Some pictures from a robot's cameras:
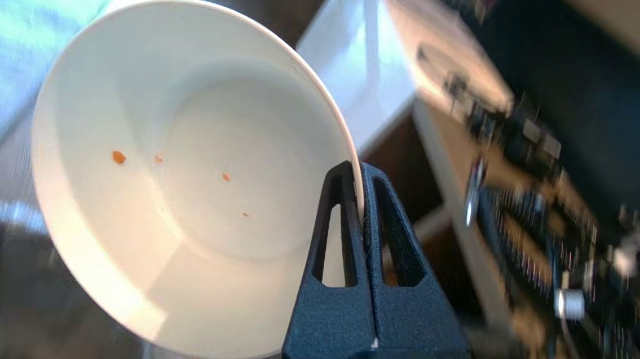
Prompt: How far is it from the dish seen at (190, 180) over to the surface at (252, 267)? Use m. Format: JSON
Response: {"answer_m": 0.052}

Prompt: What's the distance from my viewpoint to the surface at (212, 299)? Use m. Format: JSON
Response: {"answer_m": 0.169}

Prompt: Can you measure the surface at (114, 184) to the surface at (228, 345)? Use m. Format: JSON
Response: {"answer_m": 0.086}

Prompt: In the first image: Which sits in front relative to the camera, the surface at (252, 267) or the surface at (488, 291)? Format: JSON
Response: {"answer": "surface at (252, 267)"}

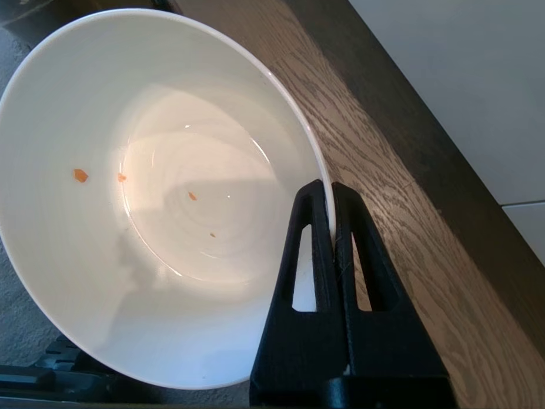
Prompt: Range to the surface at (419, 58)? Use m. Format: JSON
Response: {"answer_m": 0.478}

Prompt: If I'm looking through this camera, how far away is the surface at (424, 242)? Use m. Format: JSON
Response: {"answer_m": 0.624}

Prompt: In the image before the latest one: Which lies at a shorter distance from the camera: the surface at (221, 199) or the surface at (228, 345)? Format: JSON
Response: {"answer": "surface at (228, 345)"}

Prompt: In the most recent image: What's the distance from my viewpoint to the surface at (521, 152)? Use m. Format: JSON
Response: {"answer_m": 0.403}

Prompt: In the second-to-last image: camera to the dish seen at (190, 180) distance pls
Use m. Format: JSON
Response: {"answer_m": 0.176}

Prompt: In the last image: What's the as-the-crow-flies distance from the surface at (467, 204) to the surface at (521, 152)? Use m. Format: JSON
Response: {"answer_m": 0.233}

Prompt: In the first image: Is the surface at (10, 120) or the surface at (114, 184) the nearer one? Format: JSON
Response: {"answer": "surface at (114, 184)"}

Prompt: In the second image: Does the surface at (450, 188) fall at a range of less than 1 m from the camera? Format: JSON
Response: {"answer": true}

